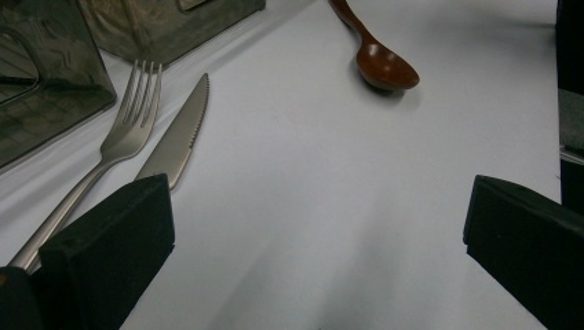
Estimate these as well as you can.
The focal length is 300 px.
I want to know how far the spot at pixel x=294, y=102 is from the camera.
About 21.0 centimetres
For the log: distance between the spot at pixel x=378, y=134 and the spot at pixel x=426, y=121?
About 4.0 centimetres
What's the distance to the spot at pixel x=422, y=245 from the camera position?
About 14.9 centimetres
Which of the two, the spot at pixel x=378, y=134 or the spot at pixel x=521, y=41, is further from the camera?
The spot at pixel x=521, y=41
